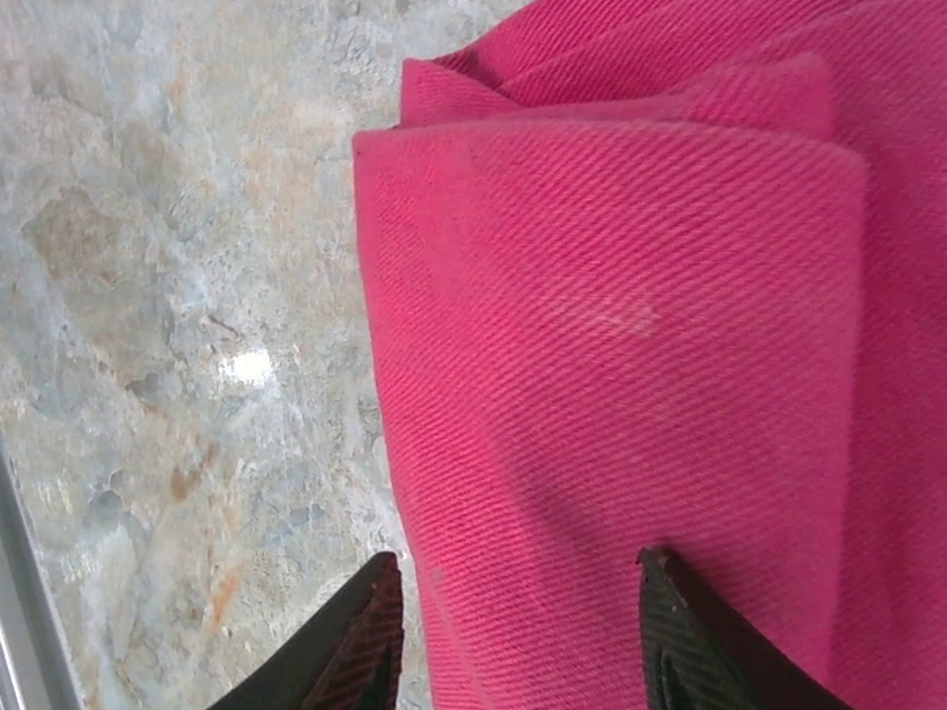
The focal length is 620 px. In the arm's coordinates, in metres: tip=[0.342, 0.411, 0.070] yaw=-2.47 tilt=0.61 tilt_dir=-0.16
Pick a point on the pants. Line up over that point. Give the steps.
Pants: pixel (631, 325)
Spot straight below the gripper: (547, 563)
Error right in the picture ≈ 0.018 m
Error up in the picture ≈ 0.040 m
Picture right, in the arm's axes = (cos(yaw), sin(yaw)) = (cos(-2.47), sin(-2.47)) = (-0.783, -0.622)
Picture up, in the arm's axes = (-sin(yaw), cos(yaw)) = (0.622, -0.783)
Move = error right * picture right + error up * picture up = 0.018 * (-0.783, -0.622) + 0.040 * (0.622, -0.783) = (0.011, -0.043) m
Goal = tip + move = (0.342, 0.411) + (0.011, -0.043) = (0.353, 0.368) m
Distance to move = sqrt(0.011^2 + (-0.043)^2) = 0.044 m
Lined up before moving (within 0.02 m)? 0.044 >= 0.02, so no
